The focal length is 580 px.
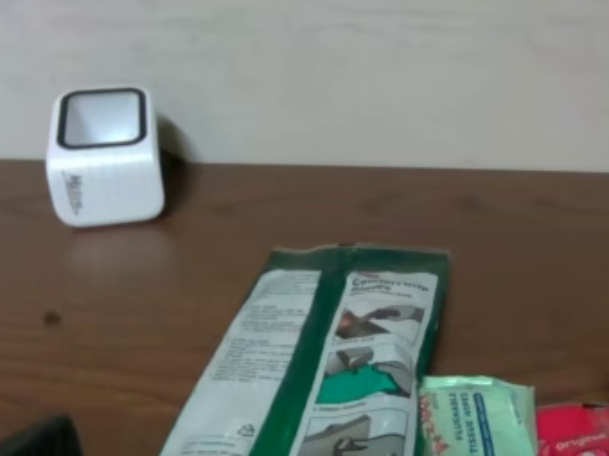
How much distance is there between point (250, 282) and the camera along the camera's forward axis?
17.17 inches

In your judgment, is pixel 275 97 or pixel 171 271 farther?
pixel 275 97

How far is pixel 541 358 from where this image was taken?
1.142ft

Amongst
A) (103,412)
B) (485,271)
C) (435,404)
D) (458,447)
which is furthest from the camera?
(485,271)

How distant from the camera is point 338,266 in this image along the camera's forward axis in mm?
417

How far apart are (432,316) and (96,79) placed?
0.43 m

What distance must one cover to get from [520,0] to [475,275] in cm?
26.9

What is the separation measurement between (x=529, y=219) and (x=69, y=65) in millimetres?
466

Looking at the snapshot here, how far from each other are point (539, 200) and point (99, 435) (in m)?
0.42

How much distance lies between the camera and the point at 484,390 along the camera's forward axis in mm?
285

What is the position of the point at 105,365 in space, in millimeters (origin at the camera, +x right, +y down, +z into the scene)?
(-120, 84, 365)

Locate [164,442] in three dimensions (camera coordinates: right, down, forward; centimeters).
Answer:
(-7.2, 11.3, 30.9)

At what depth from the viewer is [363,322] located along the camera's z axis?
341mm

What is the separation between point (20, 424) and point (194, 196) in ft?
0.92

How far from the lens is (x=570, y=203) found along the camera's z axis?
529 millimetres

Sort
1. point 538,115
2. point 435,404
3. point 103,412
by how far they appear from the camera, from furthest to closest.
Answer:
point 538,115
point 103,412
point 435,404

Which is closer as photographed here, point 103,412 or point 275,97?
point 103,412

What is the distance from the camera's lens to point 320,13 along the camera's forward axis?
0.55 meters

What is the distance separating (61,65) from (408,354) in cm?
47.3

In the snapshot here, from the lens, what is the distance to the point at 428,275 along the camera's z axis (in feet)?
1.28

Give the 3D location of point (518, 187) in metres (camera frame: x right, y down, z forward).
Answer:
(0.214, -0.041, 0.564)

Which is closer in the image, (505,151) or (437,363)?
(437,363)

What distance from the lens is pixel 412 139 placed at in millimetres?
598
